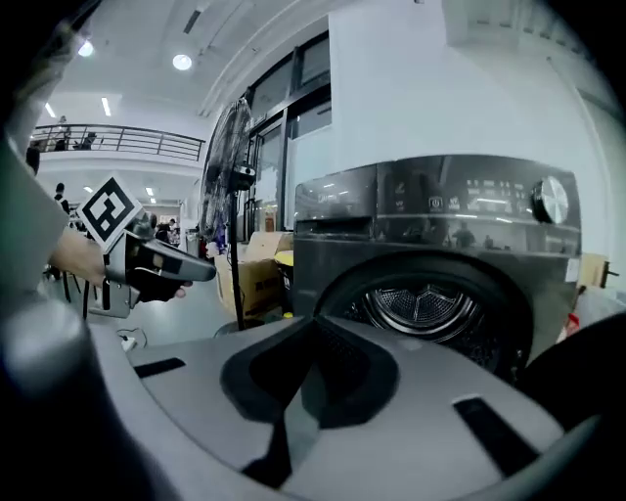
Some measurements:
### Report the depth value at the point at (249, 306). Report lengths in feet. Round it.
4 feet

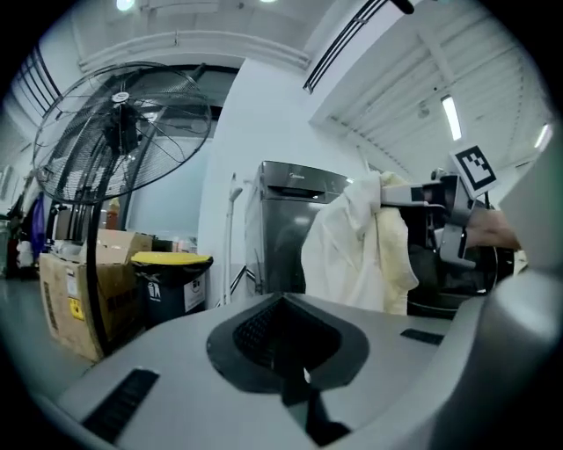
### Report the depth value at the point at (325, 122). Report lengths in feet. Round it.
6 feet

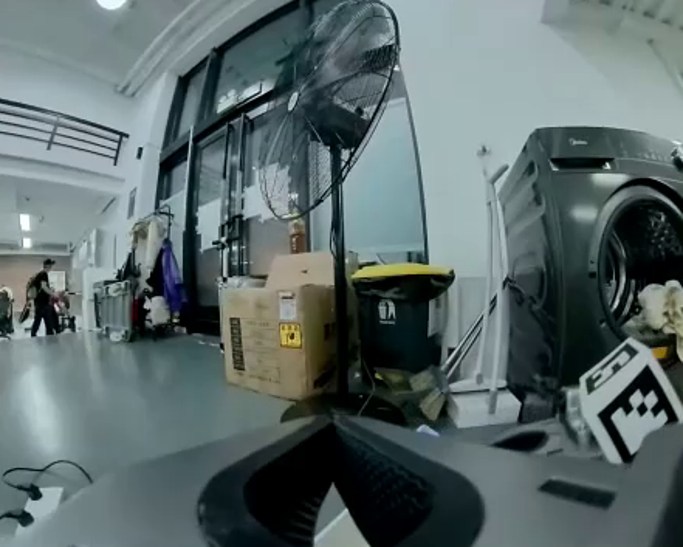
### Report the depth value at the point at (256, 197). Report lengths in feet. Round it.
7 feet

